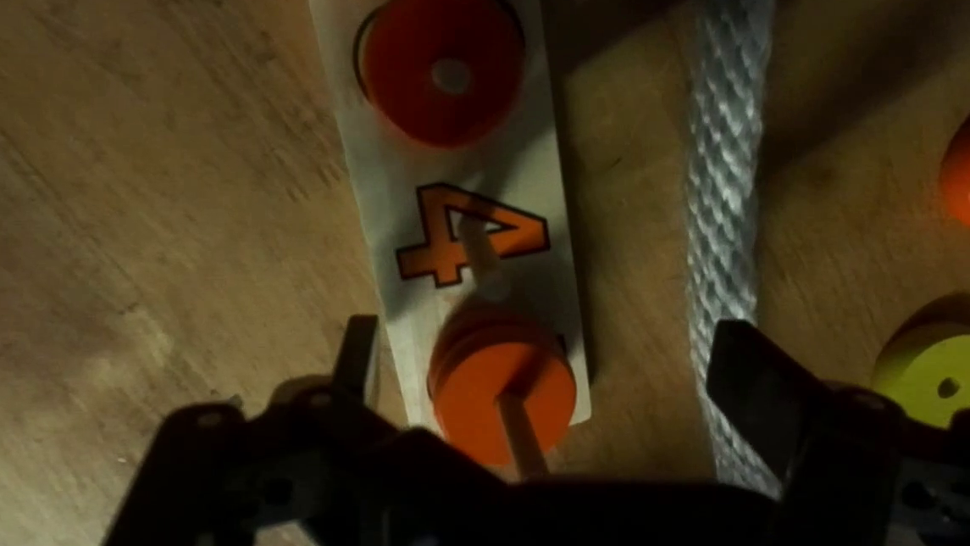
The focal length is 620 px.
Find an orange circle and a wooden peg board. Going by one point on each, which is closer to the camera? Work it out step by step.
Orange circle: at (445, 23), depth ~ 13.2 cm
Wooden peg board: at (411, 178), depth ~ 15.4 cm
Compare the depths: 13.2 < 15.4
Closer to the camera: orange circle
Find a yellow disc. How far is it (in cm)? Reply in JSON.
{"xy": [922, 364], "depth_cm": 18.9}
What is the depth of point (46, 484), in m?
0.185
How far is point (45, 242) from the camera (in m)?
0.163
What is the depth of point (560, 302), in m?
0.169
